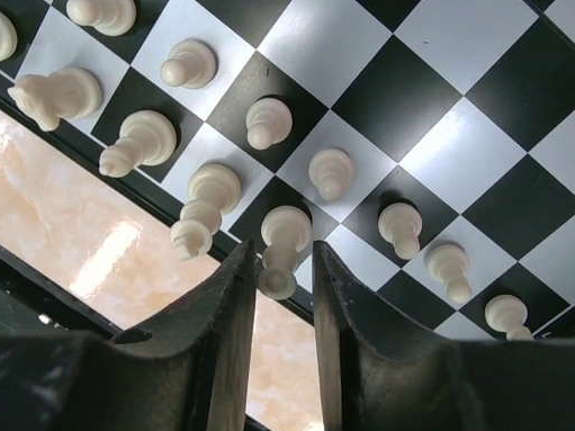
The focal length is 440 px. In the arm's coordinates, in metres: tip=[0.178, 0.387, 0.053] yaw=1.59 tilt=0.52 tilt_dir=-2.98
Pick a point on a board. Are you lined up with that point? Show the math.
Board: at (472, 56)
Going straight down, the gripper lands at: (284, 250)
Error right in the picture ≈ 0.058 m
Error up in the picture ≈ 0.062 m
Picture right, in the arm's axes = (cos(yaw), sin(yaw)) = (cos(1.59), sin(1.59)) = (-0.019, 1.000)
Picture up, in the arm's axes = (-sin(yaw), cos(yaw)) = (-1.000, -0.019)
Move = error right × picture right + error up × picture up = 0.058 × (-0.019, 1.000) + 0.062 × (-1.000, -0.019) = (-0.063, 0.057) m
Target = tip + move = (0.178, 0.387) + (-0.063, 0.057) = (0.115, 0.444) m
Length of the move = √((-0.063)² + 0.057²) = 0.085 m
Lined up (within 0.02 m)? 0.085 ≥ 0.02, so no
